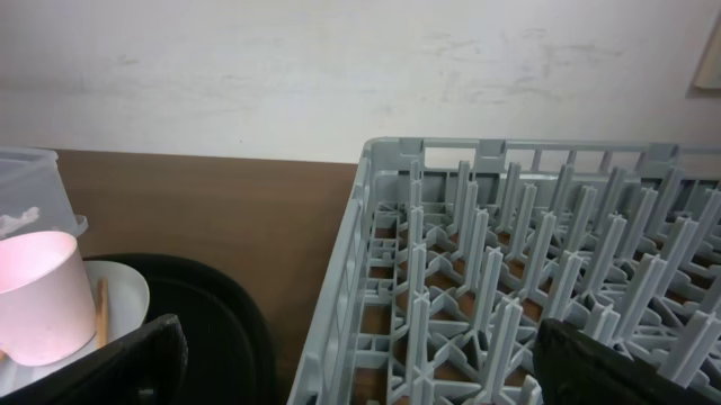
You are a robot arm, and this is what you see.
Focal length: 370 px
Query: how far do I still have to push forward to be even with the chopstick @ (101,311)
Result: I'd say 17.5 centimeters.
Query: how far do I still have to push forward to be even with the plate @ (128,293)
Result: I'd say 20.4 centimeters.
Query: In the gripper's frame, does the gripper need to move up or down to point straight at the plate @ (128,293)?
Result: Shift down.
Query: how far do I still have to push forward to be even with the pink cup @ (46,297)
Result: I'd say 12.8 centimeters.
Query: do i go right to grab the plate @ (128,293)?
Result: no
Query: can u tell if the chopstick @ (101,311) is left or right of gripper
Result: Left, as far as I can tell.
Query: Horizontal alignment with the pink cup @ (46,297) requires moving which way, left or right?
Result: Should be left.
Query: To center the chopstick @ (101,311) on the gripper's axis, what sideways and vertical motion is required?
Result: You'd move 22.5 centimeters left and 14.8 centimeters down.
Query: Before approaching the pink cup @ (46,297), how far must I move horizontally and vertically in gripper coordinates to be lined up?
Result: Shift 21.7 centimeters left and 9.5 centimeters down.
